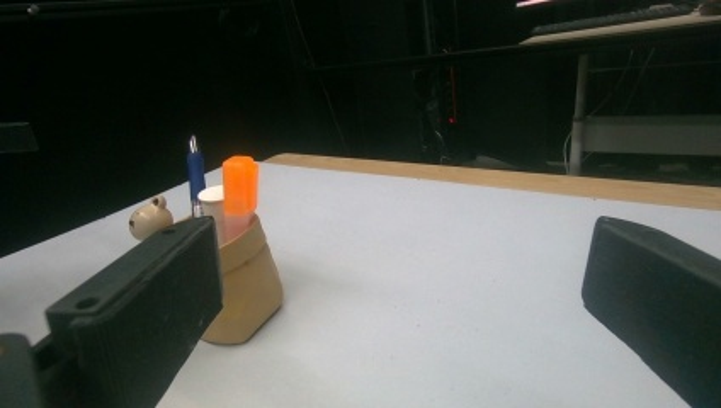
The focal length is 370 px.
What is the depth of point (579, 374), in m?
0.199
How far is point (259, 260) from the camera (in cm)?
26.0
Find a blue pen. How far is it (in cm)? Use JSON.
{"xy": [196, 164], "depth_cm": 29.1}
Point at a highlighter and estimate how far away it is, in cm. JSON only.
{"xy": [238, 165], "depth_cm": 23.9}
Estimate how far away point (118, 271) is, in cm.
6.4
